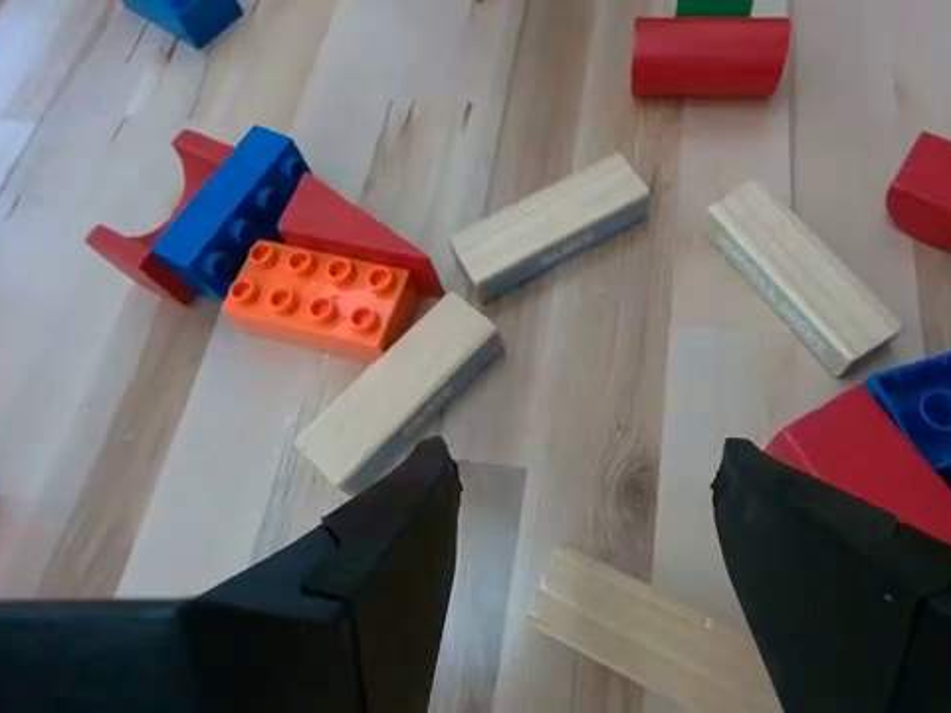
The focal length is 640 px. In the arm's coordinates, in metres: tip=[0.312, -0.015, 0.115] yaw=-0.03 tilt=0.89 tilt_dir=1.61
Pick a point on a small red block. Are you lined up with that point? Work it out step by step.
Small red block: at (843, 444)
Going straight down, the gripper lands at: (591, 588)
Error right in the picture ~ 0.073 m
Error up in the picture ~ 0.032 m
Picture right, in the arm's axes = (cos(yaw), sin(yaw)) = (cos(-0.03), sin(-0.03)) = (1.000, -0.030)
Picture up, in the arm's axes = (-sin(yaw), cos(yaw)) = (0.030, 1.000)
Move = error right * picture right + error up * picture up = 0.073 * (1.000, -0.030) + 0.032 * (0.030, 1.000) = (0.074, 0.030) m
New position = tip + move = (0.312, -0.015) + (0.074, 0.030) = (0.386, 0.015) m
Length of the move = sqrt(0.074**2 + 0.030**2) = 0.080 m
Lined up (within 0.02 m)? 0.080 >= 0.02, so no
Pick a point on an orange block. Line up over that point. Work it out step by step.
Orange block: at (331, 304)
Going straight down, the gripper lands at: (591, 588)
Error right in the picture ~ -0.086 m
Error up in the picture ~ 0.094 m
Picture right, in the arm's axes = (cos(yaw), sin(yaw)) = (cos(-0.03), sin(-0.03)) = (1.000, -0.030)
Picture up, in the arm's axes = (-sin(yaw), cos(yaw)) = (0.030, 1.000)
Move = error right * picture right + error up * picture up = -0.086 * (1.000, -0.030) + 0.094 * (0.030, 1.000) = (-0.083, 0.097) m
New position = tip + move = (0.312, -0.015) + (-0.083, 0.097) = (0.229, 0.082) m
Length of the move = sqrt((-0.083)**2 + 0.097**2) = 0.128 m
Lined up before moving (within 0.02 m)? 0.128 >= 0.02, so no
